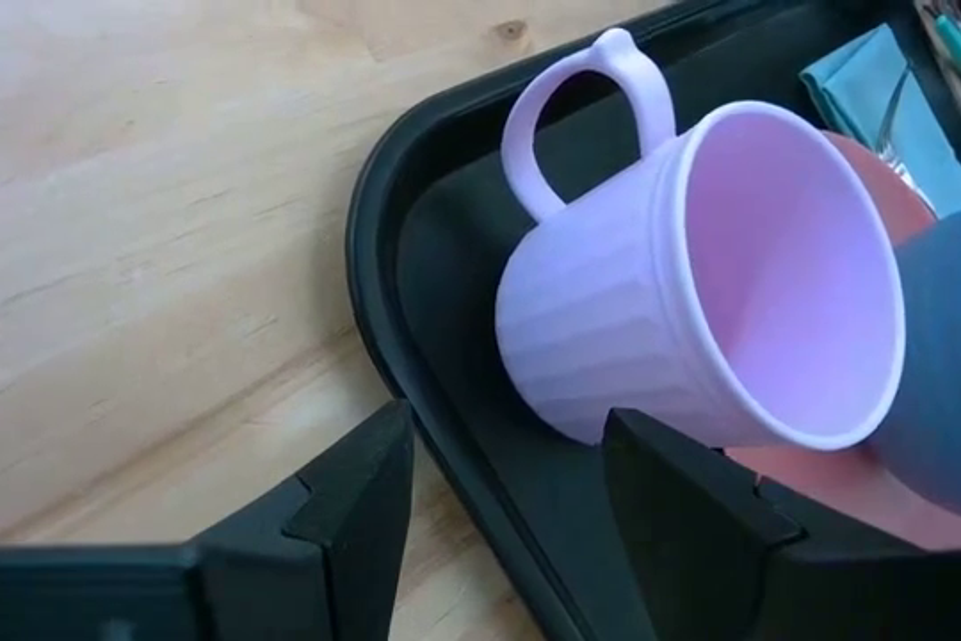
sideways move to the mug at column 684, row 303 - 3.7 centimetres to the right
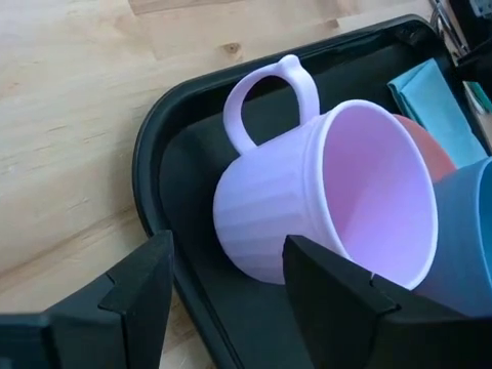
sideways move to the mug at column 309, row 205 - 3.2 centimetres to the right
